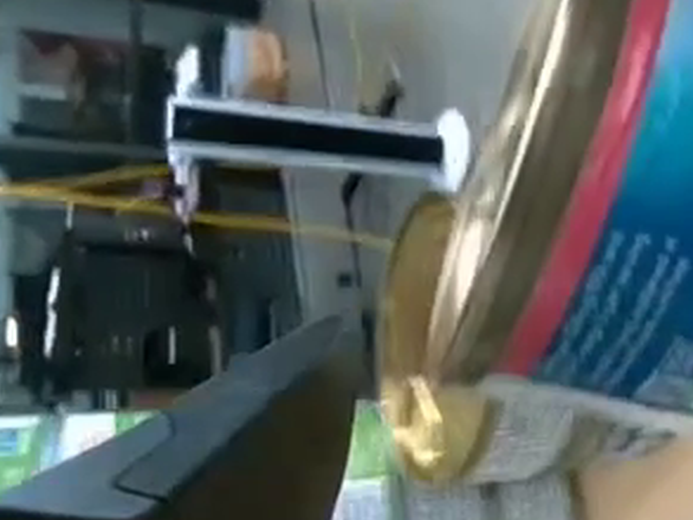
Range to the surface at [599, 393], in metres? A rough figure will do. It's 0.09 metres away.
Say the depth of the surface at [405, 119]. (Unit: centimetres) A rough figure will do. 324 centimetres, roughly.
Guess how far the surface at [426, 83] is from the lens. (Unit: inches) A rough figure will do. Looks like 118 inches.
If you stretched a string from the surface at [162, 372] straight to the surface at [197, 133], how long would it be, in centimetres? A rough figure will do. The distance is about 70 centimetres.
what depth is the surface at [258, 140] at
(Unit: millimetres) That's 2464 millimetres.
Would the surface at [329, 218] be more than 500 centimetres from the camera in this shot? No
